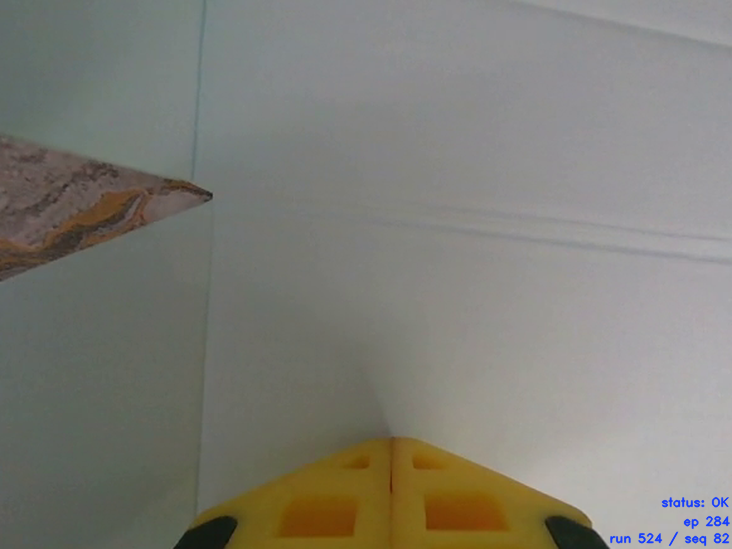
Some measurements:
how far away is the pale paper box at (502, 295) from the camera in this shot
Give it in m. 0.093 metres
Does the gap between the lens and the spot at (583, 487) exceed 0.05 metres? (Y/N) Y
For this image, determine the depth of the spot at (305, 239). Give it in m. 0.086 metres
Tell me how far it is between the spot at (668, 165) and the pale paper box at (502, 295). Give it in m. 0.043 metres
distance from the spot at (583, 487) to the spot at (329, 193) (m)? 0.081 metres
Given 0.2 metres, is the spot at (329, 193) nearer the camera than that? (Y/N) Y
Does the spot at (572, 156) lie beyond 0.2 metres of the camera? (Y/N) N
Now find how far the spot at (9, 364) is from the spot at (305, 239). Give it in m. 0.053 metres
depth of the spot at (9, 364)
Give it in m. 0.083 metres
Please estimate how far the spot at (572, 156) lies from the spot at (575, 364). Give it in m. 0.041 metres
